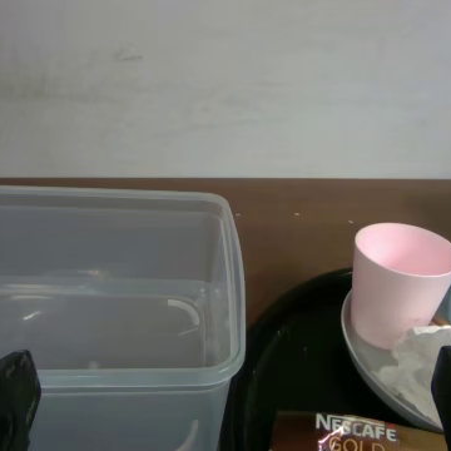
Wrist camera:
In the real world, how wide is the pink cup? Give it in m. Approx. 0.068 meters
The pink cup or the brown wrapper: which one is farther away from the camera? The pink cup
